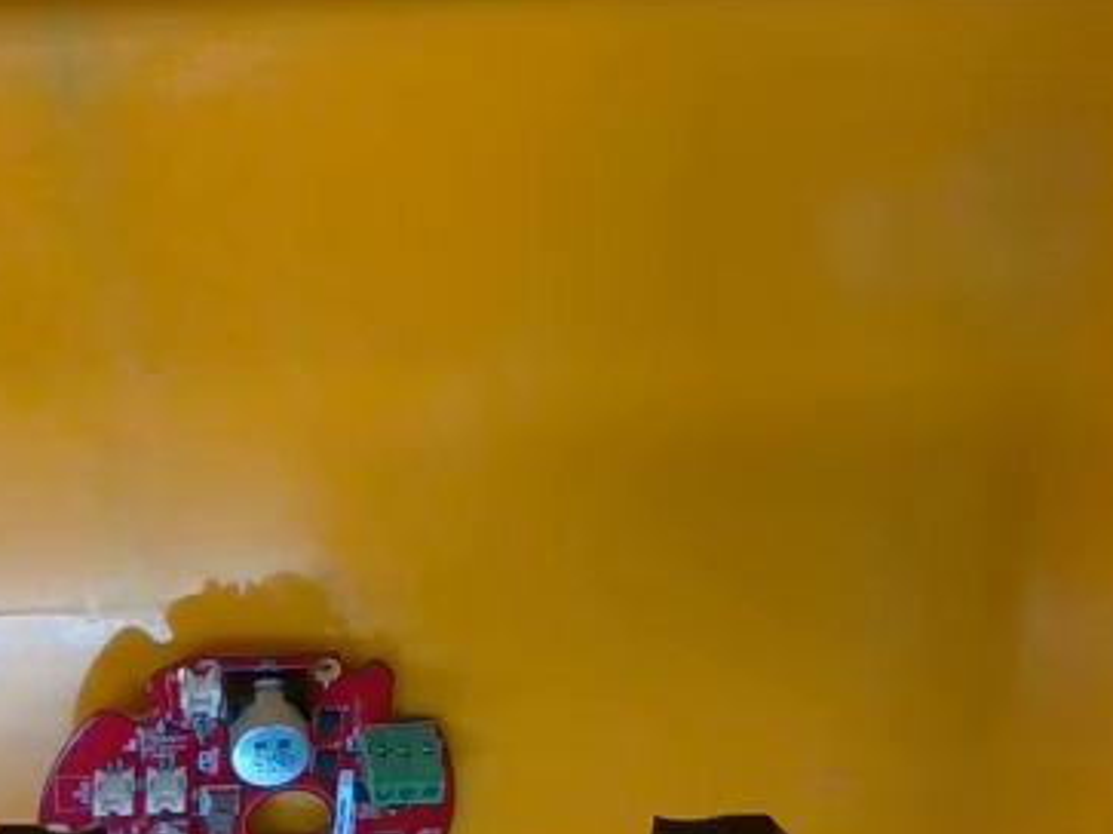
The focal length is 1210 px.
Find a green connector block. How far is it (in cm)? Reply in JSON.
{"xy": [409, 765], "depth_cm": 25.9}
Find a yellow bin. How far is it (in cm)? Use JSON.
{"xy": [608, 62], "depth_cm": 21.3}
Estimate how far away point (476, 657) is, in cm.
25.9
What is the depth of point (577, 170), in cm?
22.0
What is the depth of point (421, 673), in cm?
26.0
